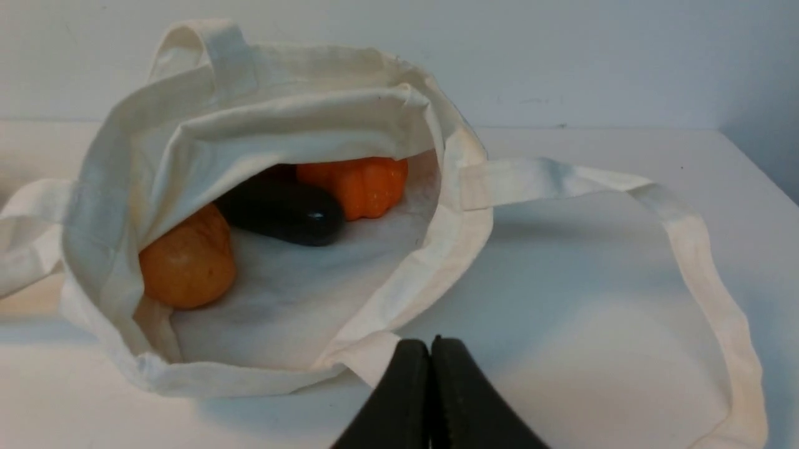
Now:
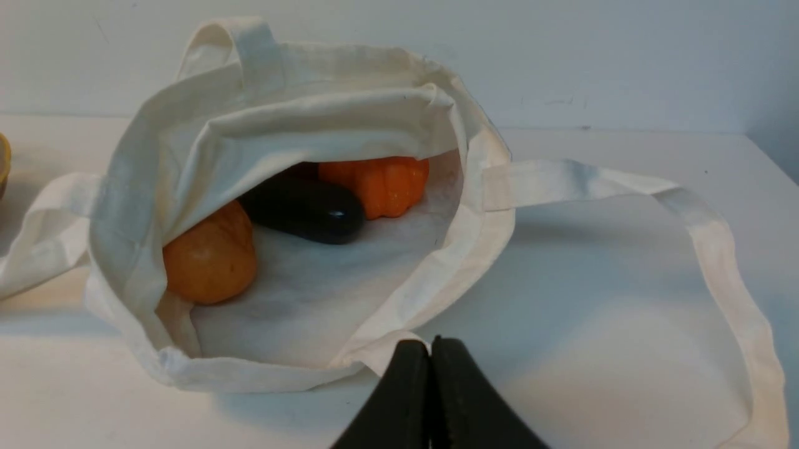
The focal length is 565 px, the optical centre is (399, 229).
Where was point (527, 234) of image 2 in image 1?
[508, 232]
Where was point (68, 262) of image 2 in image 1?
[44, 269]
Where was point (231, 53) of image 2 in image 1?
[202, 56]
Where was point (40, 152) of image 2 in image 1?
[12, 158]
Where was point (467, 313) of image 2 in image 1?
[449, 313]
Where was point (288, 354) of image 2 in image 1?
[269, 358]
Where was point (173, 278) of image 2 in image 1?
[151, 283]
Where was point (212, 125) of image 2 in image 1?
[184, 128]
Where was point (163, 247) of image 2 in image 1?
[139, 252]
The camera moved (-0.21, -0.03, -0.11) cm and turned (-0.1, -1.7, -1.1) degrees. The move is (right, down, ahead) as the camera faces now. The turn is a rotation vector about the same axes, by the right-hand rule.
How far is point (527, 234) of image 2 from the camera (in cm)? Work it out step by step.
Match in image 1: (508, 232)
Lens distortion: small
Corrected for the turn = (508, 232) rotated by (0.1, 1.7, 1.1) degrees = (525, 233)
Parallax in x = 525 - 527 = -2 px, too small to triangulate
Estimated depth ~ 42.2 cm
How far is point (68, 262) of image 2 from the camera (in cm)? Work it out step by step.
Match in image 1: (44, 269)
Lens distortion: small
Corrected for the turn = (44, 269) rotated by (0.1, 1.7, 1.1) degrees = (66, 261)
Parallax in x = 66 - 68 = -2 px, too small to triangulate
Estimated depth ~ 31.2 cm
